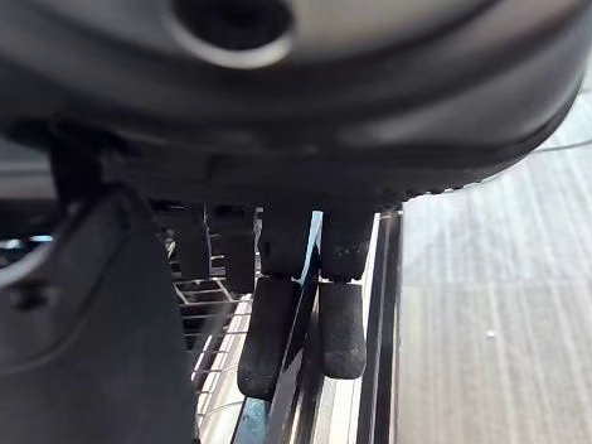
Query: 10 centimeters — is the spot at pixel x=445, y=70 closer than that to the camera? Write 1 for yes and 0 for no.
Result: 1
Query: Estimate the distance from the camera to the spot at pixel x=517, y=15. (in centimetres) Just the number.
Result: 4.9
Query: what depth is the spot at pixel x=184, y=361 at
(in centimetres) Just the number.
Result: 6.9
